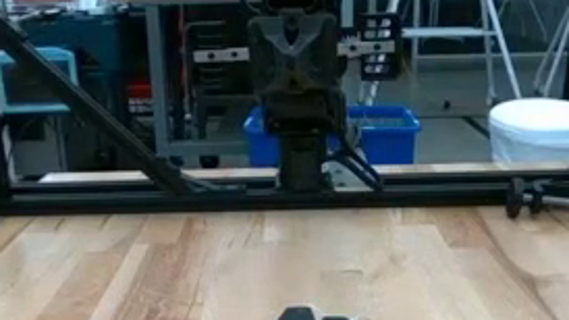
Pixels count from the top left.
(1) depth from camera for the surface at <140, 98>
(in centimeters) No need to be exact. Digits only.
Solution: 269
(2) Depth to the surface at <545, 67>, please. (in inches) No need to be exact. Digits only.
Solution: 192
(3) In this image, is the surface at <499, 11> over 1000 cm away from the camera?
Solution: no
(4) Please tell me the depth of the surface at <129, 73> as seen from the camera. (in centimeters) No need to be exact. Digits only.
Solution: 264
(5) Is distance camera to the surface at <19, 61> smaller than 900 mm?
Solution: yes
